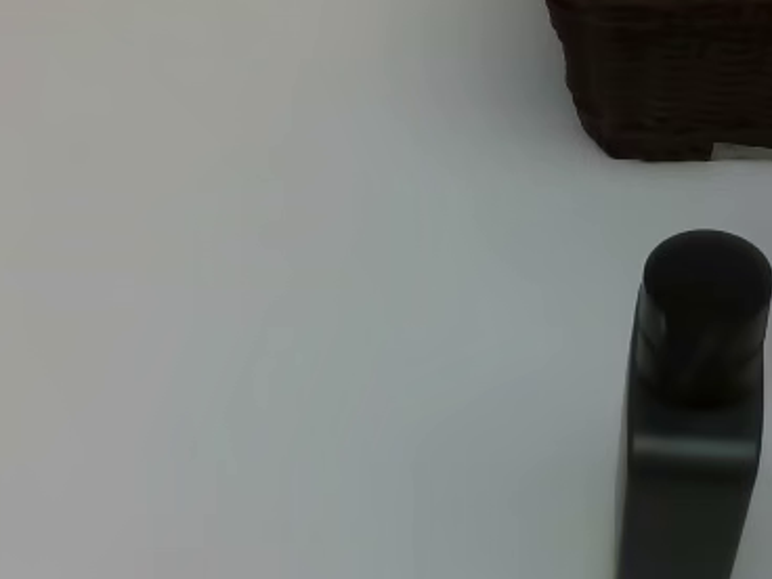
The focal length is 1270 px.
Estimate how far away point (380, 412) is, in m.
0.435
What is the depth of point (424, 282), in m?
0.471
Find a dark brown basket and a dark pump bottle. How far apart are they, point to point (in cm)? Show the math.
Dark brown basket: pixel (708, 34), depth ~ 44.5 cm
Dark pump bottle: pixel (693, 376), depth ~ 30.6 cm
Gap in the image plane ~ 12.7 cm
Depth gap = 44.5 - 30.6 = 13.9 cm
Total distance = sqrt(gap in the image plane**2 + depth gap**2) = sqrt(12.7**2 + 13.9**2) = 18.8 cm
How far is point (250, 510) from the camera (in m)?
0.410
